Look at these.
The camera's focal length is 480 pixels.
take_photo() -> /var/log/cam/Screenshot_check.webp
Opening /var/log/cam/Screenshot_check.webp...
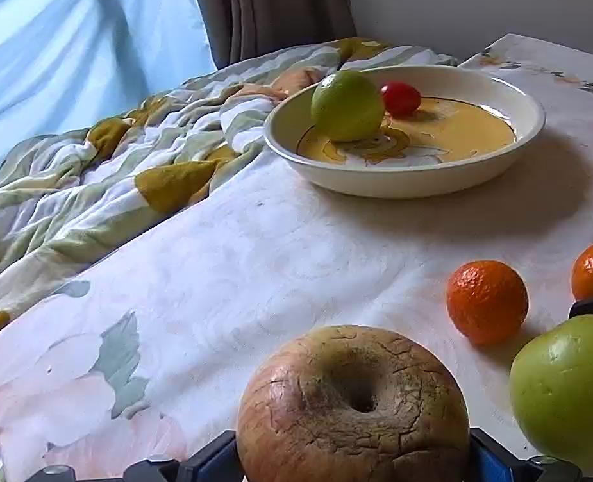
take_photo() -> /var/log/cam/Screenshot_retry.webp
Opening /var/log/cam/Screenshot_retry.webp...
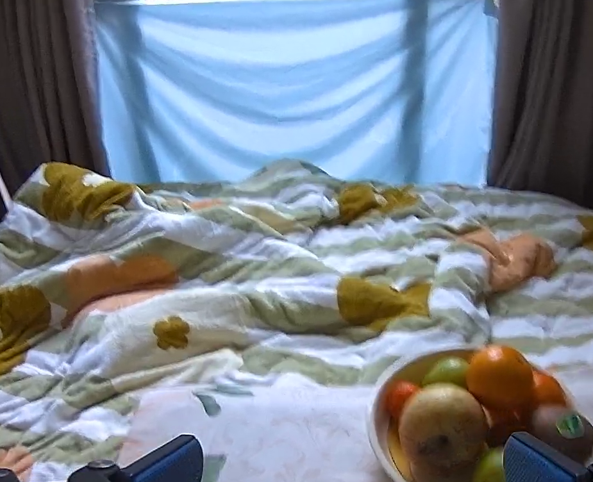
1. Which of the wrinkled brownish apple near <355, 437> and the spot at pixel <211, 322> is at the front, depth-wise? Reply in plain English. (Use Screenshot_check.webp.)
Looking at the wrinkled brownish apple near <355, 437> and the spot at pixel <211, 322>, what sits nearer the lens is the wrinkled brownish apple near <355, 437>.
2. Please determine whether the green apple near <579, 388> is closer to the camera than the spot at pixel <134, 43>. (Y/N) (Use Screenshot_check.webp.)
Y
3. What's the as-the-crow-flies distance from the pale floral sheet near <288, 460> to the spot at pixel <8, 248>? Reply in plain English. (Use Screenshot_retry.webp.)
The real-world distance between the pale floral sheet near <288, 460> and the spot at pixel <8, 248> is approximately 90.4cm.
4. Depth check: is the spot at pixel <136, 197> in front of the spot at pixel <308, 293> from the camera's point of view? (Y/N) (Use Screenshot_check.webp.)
N
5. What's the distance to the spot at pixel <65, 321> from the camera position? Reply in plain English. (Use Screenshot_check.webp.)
The spot at pixel <65, 321> appears at a camera distance of 26.2cm.
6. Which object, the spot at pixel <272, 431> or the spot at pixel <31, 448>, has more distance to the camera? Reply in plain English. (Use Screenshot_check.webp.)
Comparing the spot at pixel <31, 448> and the spot at pixel <272, 431>, the more distant object is the spot at pixel <31, 448>.
